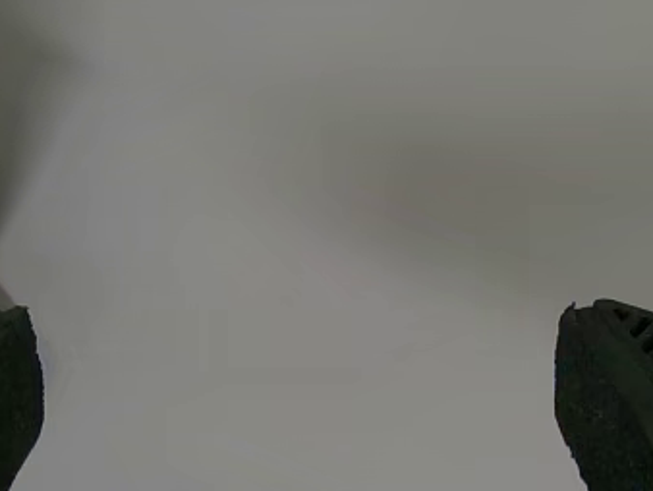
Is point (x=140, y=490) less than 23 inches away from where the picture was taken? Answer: yes
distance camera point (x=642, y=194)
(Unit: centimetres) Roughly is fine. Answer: approximately 24 centimetres
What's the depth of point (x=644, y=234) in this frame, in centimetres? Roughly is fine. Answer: approximately 24 centimetres
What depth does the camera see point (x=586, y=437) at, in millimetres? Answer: approximately 102 millimetres
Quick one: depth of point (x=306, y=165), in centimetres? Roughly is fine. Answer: approximately 28 centimetres
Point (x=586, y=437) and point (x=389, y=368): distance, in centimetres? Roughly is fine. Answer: approximately 15 centimetres
